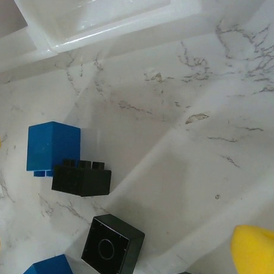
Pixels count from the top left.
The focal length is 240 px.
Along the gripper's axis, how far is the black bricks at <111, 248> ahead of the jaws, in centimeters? 3.9
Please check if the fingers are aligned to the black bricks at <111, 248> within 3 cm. no
